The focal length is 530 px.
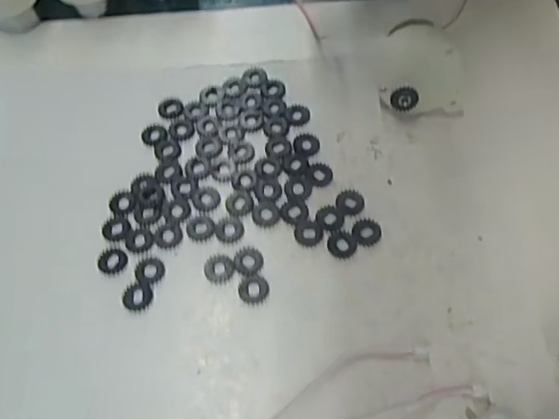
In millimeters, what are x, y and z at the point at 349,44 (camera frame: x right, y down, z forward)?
(31, -73, 232)

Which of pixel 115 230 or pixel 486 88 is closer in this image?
pixel 115 230

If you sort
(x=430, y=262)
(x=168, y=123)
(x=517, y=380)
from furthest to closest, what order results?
(x=168, y=123) > (x=430, y=262) > (x=517, y=380)

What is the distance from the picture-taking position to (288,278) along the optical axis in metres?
0.19

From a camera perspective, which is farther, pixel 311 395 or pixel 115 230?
pixel 115 230

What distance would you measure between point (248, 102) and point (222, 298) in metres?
0.09

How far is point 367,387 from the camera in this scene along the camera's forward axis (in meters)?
0.17

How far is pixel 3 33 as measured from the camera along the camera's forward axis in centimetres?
24.9

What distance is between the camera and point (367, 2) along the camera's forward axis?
9.79 inches

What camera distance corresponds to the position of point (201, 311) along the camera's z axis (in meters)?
0.18

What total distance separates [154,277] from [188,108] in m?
0.08

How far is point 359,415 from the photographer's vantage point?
6.53 inches

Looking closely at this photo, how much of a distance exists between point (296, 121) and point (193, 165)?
0.05 metres

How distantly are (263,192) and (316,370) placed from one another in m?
0.07

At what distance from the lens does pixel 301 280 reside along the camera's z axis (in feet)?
0.61

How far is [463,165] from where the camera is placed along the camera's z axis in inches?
8.25

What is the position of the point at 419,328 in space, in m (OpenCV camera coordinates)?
(0.047, 0.040, 0.177)

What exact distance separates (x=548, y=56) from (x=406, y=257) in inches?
4.71

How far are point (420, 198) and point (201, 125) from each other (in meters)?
0.09

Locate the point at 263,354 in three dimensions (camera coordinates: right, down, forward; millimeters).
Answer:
(-5, 49, 175)

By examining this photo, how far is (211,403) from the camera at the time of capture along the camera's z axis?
6.66 inches

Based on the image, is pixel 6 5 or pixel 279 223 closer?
pixel 279 223

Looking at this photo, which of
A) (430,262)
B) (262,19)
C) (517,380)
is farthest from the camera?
(262,19)
